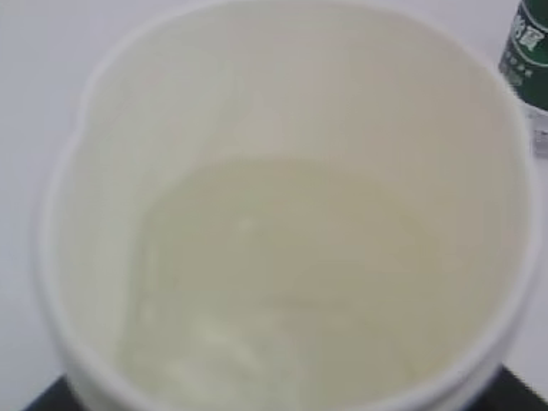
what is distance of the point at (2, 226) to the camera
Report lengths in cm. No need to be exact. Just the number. 28
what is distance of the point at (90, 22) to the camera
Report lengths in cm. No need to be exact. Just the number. 42
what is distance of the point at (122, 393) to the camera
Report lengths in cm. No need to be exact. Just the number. 10
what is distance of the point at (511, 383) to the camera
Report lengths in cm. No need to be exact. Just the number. 10
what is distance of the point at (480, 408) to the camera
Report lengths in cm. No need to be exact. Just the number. 9
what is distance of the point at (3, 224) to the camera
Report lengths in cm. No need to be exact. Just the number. 29
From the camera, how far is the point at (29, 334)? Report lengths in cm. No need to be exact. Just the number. 25
